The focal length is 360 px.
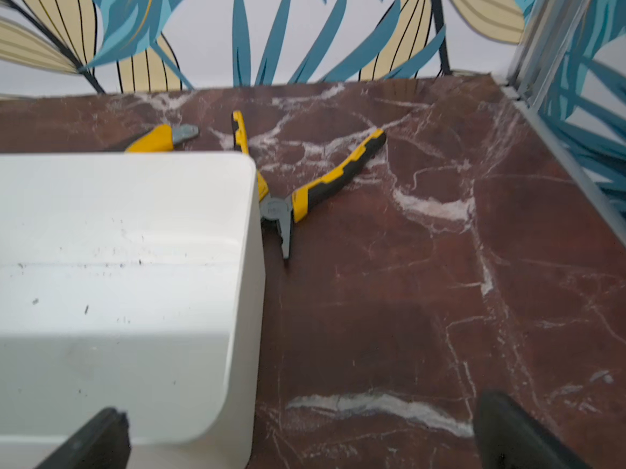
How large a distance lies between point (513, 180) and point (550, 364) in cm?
15.3

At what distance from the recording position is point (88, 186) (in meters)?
0.21

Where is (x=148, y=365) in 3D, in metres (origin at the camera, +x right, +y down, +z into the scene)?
(-0.100, 0.073, 0.224)

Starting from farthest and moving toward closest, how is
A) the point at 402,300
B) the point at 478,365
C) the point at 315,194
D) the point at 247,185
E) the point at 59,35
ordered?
the point at 59,35 > the point at 315,194 > the point at 402,300 > the point at 478,365 > the point at 247,185

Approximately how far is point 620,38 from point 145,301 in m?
0.47

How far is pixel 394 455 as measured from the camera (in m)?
0.20

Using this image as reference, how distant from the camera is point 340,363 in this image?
8.93 inches

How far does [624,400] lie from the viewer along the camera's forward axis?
0.712 ft

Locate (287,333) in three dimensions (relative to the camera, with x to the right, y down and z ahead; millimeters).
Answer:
(-17, 58, 237)

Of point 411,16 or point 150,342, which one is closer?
point 150,342

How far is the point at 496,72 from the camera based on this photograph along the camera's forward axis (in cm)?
46.1

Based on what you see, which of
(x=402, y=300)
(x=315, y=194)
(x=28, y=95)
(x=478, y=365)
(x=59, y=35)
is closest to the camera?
(x=478, y=365)

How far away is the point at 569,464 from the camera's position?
0.07 m

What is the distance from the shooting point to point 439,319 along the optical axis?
24.4 cm

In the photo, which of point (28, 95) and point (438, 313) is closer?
point (438, 313)

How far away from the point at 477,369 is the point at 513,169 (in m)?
0.18

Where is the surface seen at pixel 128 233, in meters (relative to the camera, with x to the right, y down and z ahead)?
(-0.129, -0.001, 0.250)

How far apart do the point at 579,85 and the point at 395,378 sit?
37.9 centimetres

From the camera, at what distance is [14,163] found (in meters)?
0.20

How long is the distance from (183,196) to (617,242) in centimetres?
31.4

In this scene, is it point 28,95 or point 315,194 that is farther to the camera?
point 28,95

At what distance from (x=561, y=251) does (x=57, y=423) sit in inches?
13.53

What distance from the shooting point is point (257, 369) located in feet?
0.72
